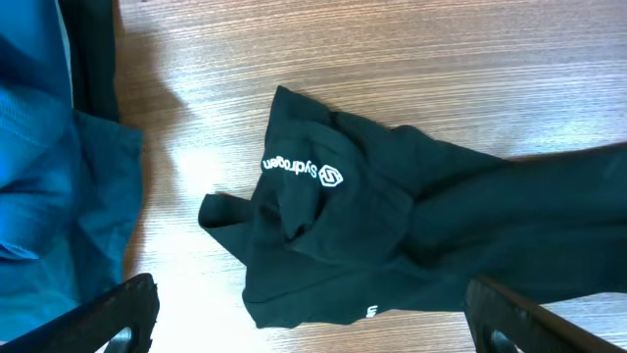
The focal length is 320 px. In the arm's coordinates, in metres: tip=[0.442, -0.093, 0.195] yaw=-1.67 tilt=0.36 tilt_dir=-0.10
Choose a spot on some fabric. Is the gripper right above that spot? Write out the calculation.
Fabric: at (388, 214)
Where the gripper would land: (312, 199)
Gap right in the picture ≈ 0.068 m
Gap up in the picture ≈ -0.017 m
Picture right, in the arm's axes = (cos(yaw), sin(yaw)) = (cos(-1.67), sin(-1.67)) = (-0.099, -0.995)
Picture up, in the arm's axes = (-sin(yaw), cos(yaw)) = (0.995, -0.099)
Move = gap right × picture right + gap up × picture up = 0.068 × (-0.099, -0.995) + (-0.017) × (0.995, -0.099) = (-0.024, -0.066) m
Goal = tip + move = (0.442, -0.093) + (-0.024, -0.066) = (0.418, -0.159) m
Length of the move = √((-0.024)² + (-0.066)²) = 0.070 m
Lined up (within 0.02 m)? 0.070 ≥ 0.02, so no
